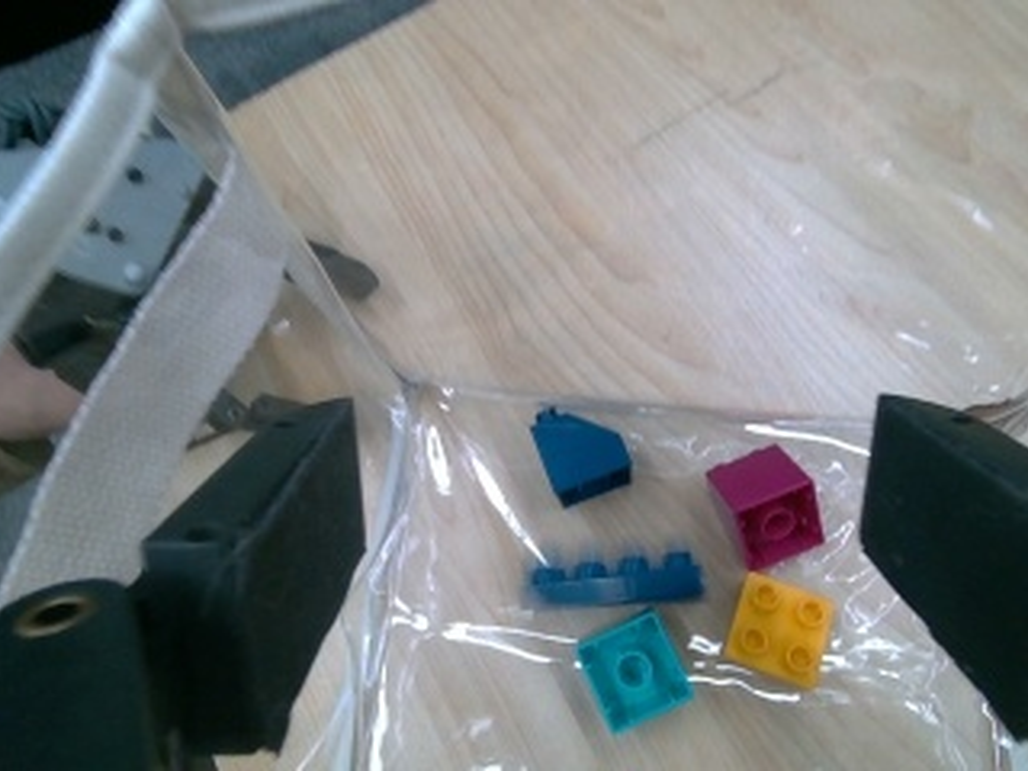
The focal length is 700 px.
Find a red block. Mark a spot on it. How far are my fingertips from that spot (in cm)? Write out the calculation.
Where the fingertips would meet: pixel (606, 426), depth ≈ 11.2 cm
Red block: pixel (762, 489), depth ≈ 25.7 cm
Forward = object depth − fingertip depth = 25.7 − 11.2 = 14.5 cm
Right of the fingertips ≈ 6.9 cm
Down from the fingertips ≈ 3.2 cm
Straight-line distance = √(forward² + right² + down²) = √(14.5² + 6.9² + 3.2²) = 16.4 cm
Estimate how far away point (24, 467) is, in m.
0.312
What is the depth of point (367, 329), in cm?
32.9
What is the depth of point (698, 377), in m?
0.302
